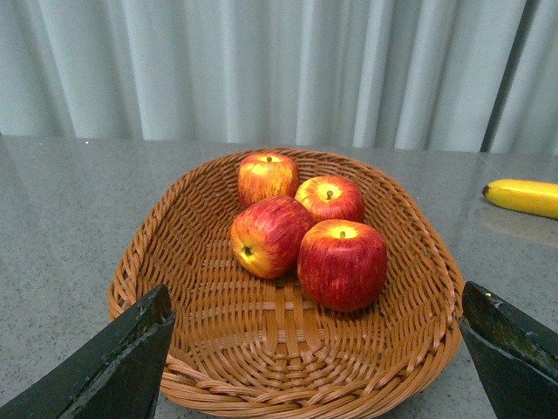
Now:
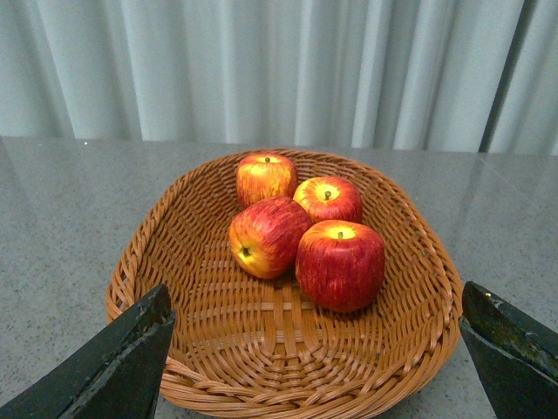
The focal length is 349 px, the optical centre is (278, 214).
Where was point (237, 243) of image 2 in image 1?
[239, 243]
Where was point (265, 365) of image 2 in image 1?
[267, 364]
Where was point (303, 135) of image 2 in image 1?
[305, 135]
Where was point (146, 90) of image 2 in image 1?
[147, 89]
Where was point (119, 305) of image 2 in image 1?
[120, 304]
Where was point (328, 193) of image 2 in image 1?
[330, 192]
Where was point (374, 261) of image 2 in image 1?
[376, 260]
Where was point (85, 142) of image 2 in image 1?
[87, 141]
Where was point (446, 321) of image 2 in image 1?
[449, 321]
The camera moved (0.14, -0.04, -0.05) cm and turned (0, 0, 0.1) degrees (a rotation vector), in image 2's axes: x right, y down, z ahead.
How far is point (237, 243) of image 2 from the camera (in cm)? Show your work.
In image 1: (239, 243)
Lens distortion: small
With the camera's turn undone = (239, 243) rotated by (0, 0, -0.1) degrees = (239, 243)
Disparity in x = 239 - 237 = 2 px, too small to triangulate
Depth ≈ 29.9 cm
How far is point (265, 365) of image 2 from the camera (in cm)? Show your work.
In image 1: (267, 364)
Lens distortion: small
With the camera's turn undone = (267, 364) rotated by (0, 0, -0.1) degrees = (267, 364)
Disparity in x = 267 - 265 = 2 px, too small to triangulate
Depth ≈ 23.8 cm
